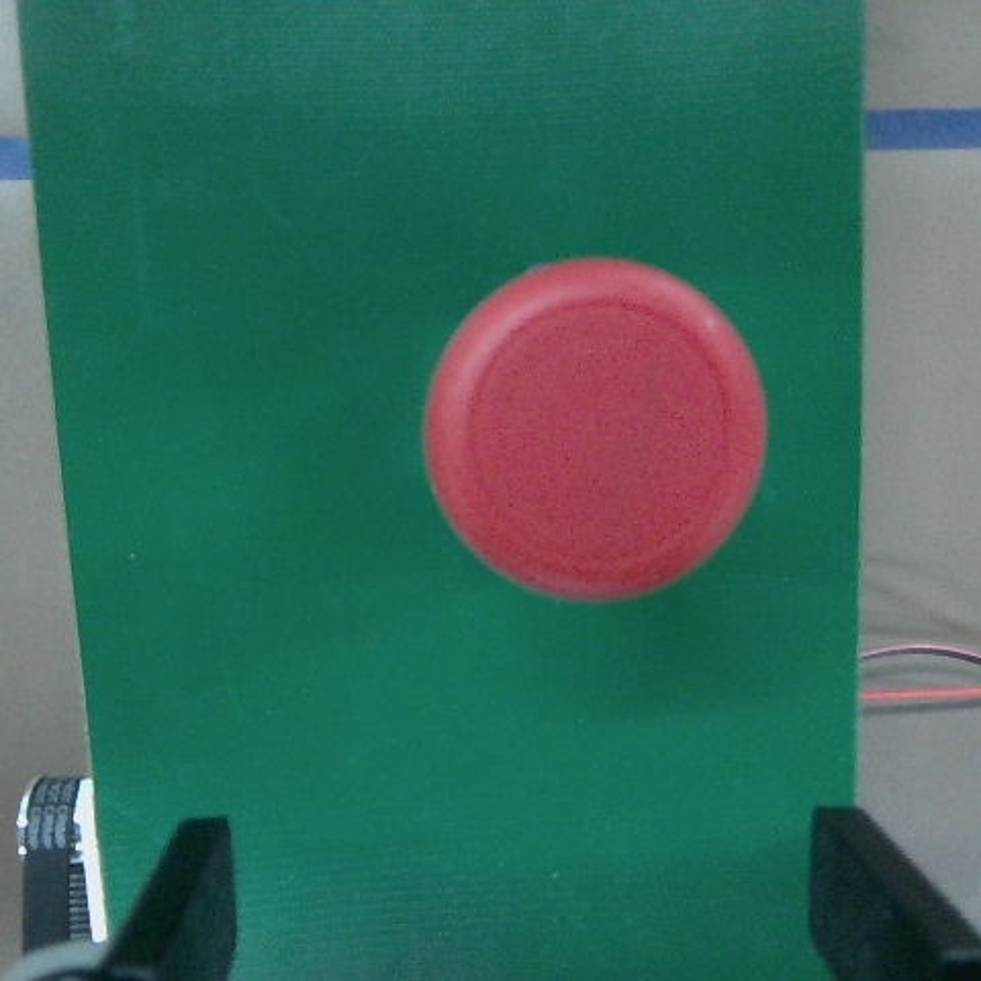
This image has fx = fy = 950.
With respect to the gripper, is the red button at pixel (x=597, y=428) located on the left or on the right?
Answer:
Right
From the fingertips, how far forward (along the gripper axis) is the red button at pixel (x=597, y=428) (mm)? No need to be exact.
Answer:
Approx. 5 mm
